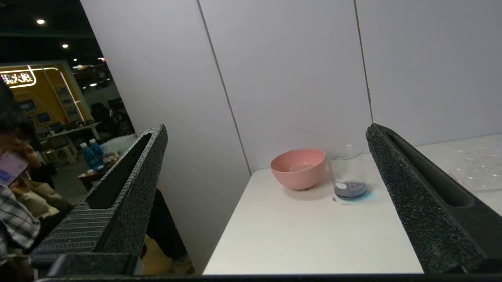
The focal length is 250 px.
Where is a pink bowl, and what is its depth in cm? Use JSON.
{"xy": [297, 159], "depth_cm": 73.1}
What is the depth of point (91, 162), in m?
1.666
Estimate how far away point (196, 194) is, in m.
0.985
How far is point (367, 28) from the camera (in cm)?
63.7
